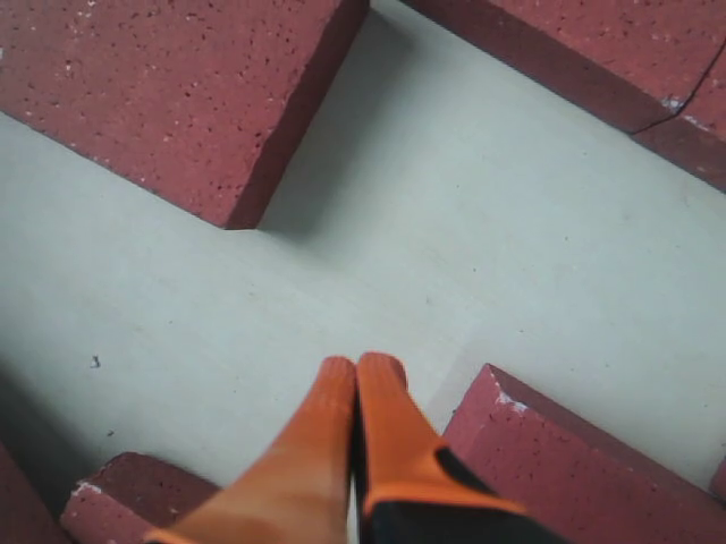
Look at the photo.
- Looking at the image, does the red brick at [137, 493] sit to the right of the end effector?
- no
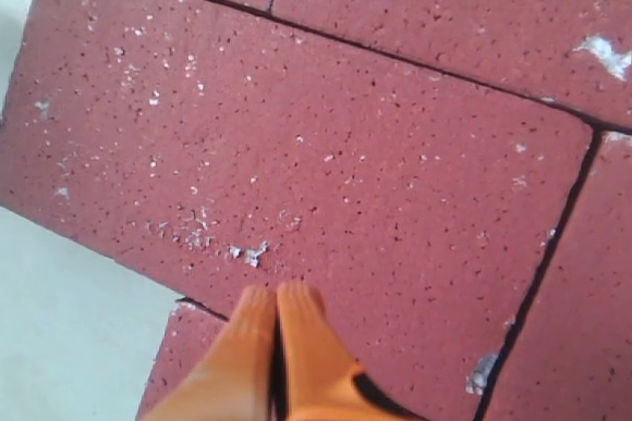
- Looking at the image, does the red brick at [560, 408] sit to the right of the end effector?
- yes
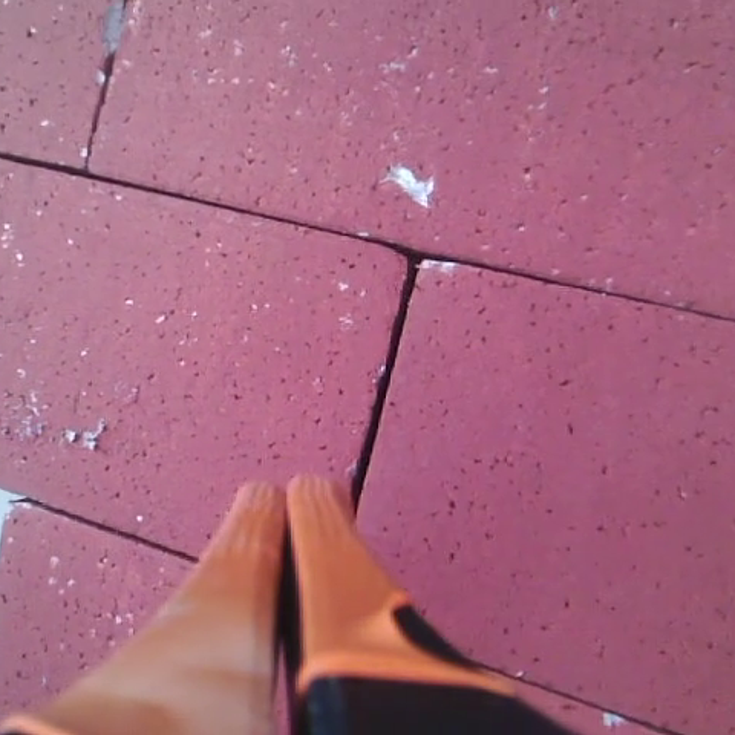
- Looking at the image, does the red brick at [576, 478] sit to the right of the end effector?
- yes
